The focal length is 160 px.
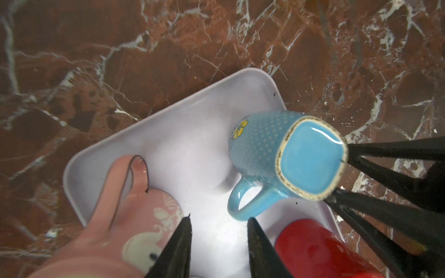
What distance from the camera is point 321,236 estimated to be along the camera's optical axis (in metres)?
0.184

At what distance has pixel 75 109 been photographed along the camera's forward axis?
18.3cm

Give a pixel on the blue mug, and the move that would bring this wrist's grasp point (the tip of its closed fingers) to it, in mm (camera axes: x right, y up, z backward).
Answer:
(264, 144), offset (33, 47, -21)

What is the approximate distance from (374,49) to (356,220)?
0.253m

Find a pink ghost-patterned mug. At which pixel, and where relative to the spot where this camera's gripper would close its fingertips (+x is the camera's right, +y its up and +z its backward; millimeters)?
[121, 229], offset (-68, -7, -12)

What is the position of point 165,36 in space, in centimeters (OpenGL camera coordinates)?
(-7.0, 11.9, -19.5)

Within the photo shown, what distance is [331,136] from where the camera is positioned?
108 millimetres

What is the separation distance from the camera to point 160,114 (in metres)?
0.184

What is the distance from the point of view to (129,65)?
0.190m

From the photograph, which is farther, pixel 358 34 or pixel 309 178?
pixel 358 34

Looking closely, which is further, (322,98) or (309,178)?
(322,98)

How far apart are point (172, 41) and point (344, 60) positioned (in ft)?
0.804

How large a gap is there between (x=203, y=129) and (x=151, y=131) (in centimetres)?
6.2

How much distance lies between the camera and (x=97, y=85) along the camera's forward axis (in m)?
0.186

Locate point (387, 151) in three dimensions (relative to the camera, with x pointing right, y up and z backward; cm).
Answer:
(13.2, -0.9, -12.5)

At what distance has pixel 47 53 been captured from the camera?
0.179m

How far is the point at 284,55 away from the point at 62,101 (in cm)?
28.2

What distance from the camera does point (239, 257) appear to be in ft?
0.686

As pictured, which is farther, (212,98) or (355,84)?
(355,84)
